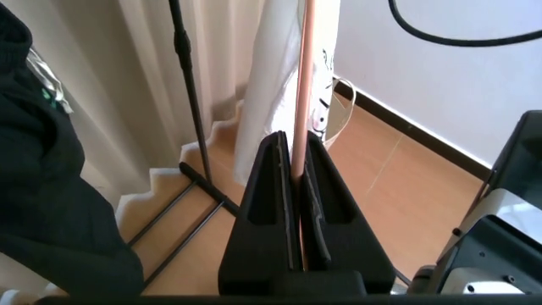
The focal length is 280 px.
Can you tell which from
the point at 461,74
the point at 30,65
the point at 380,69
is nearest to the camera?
the point at 30,65

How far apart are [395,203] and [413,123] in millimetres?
451

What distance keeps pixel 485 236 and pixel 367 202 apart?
98.8 cm

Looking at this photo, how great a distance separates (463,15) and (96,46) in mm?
1217

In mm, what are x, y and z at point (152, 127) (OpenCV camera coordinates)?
(-411, -90, 986)

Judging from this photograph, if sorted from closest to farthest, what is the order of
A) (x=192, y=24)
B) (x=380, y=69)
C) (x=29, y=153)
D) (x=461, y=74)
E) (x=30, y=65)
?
(x=29, y=153), (x=30, y=65), (x=192, y=24), (x=461, y=74), (x=380, y=69)

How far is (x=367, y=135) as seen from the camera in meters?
1.543

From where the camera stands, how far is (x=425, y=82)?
1.273 metres

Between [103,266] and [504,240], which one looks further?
[103,266]

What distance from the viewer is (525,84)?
1.028 m

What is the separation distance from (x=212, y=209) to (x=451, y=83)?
1180 mm

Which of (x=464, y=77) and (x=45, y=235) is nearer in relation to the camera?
(x=45, y=235)

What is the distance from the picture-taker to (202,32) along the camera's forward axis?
36.79 inches

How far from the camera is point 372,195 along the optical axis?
133.5 centimetres

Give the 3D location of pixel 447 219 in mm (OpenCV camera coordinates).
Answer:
(837, 314, 1283)

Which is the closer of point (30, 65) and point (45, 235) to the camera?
point (45, 235)

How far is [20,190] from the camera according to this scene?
0.290 meters

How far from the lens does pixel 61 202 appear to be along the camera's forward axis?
363 millimetres

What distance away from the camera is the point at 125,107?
868 mm

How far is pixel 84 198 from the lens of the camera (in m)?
0.489

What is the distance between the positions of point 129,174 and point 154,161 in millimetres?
177

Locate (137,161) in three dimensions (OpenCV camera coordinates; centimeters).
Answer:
(-49.8, 3.3, 105.4)

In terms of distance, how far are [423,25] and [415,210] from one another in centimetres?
81.4
